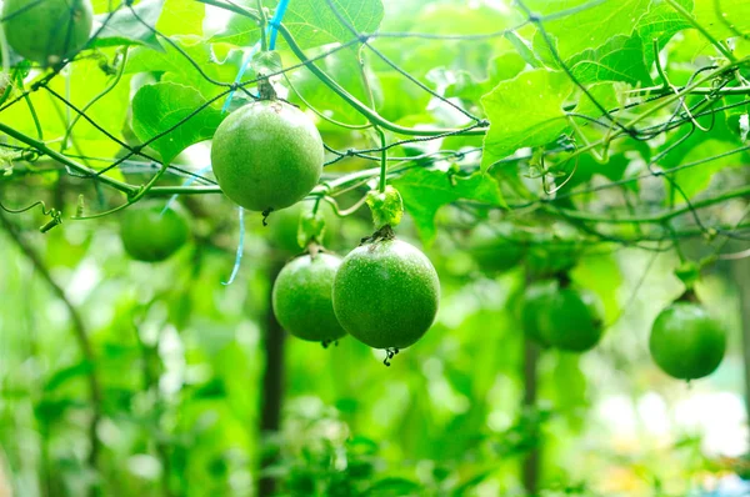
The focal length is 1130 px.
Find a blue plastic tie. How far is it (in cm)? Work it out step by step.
Position in the image: (239, 247)
Edges: (230, 284), (244, 210)
Span in pixels = √((244 − 230)² + (284 − 210)²) = 75 px
Actual span ≈ 4.9 cm
Depth = focal length × actual span / span in pixels = 1130 × 4.9 / 75 = 73.8 cm
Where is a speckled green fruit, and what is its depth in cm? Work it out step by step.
Position in the image: (266, 155)
Edges: (216, 177), (319, 134)
Span in pixels = √((319 − 216)² + (177 − 134)²) = 112 px
Actual span ≈ 6.2 cm
Depth = focal length × actual span / span in pixels = 1130 × 6.2 / 112 = 62.6 cm
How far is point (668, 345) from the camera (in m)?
0.89
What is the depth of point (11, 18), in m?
0.58
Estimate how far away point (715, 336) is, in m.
0.89
